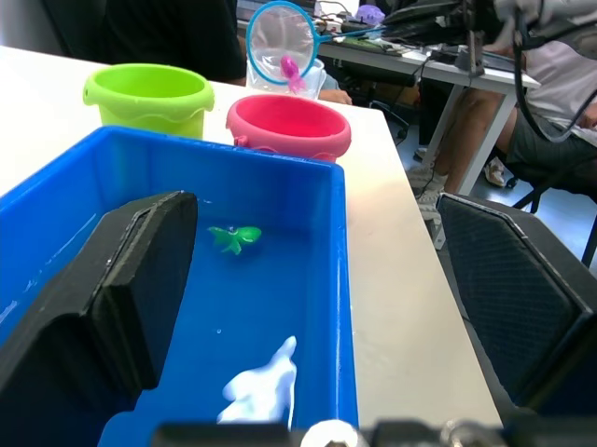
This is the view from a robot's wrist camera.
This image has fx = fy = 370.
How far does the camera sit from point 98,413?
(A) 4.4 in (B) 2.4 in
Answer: B
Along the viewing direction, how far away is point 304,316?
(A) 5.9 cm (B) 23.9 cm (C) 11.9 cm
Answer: B
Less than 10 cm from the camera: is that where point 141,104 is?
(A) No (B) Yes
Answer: A
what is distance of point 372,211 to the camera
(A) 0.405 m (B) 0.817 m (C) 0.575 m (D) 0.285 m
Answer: A
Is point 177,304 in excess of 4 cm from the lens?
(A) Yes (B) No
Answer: A
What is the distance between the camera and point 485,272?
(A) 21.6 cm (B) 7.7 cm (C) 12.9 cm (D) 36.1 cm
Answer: B
